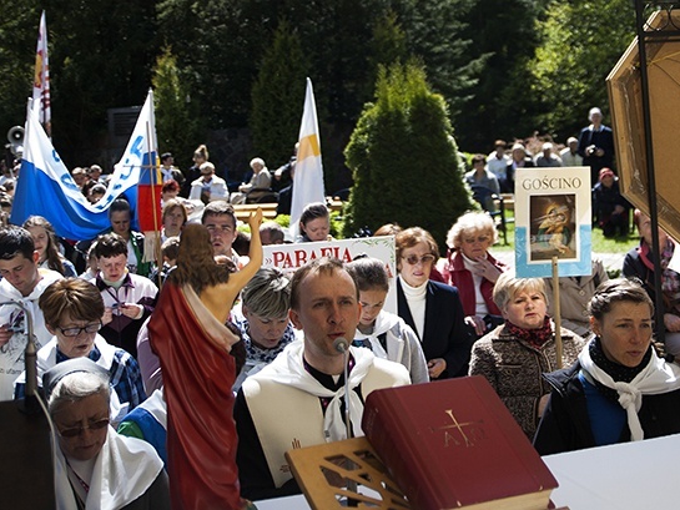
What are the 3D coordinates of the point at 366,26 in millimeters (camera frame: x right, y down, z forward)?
(752, -6551, 30455)

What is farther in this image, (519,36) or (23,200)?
(519,36)

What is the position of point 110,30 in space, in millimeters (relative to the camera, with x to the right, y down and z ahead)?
(-6695, -6549, 30941)

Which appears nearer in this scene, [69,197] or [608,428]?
[608,428]

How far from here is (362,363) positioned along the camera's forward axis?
126 inches

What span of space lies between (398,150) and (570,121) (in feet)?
70.7

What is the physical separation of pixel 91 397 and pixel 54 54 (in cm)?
2917

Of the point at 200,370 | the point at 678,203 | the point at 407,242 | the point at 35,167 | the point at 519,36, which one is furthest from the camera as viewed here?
the point at 519,36

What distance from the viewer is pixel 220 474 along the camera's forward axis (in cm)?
216

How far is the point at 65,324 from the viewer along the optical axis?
13.9 ft

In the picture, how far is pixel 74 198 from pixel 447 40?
26.5 metres

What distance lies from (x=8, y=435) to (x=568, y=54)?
107 feet

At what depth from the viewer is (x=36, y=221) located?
6.60 m

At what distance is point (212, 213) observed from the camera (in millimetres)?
6483

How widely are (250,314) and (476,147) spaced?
33.9 m

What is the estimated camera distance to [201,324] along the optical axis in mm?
2119

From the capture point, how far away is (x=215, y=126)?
3017cm

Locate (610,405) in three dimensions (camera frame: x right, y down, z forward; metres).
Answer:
(0.86, 0.48, 3.39)

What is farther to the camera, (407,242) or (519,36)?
(519,36)

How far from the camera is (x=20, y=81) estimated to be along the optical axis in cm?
2914

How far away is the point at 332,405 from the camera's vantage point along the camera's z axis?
3008 millimetres

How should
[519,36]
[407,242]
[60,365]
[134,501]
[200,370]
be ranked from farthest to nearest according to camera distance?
[519,36], [407,242], [60,365], [134,501], [200,370]

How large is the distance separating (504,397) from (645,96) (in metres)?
1.45
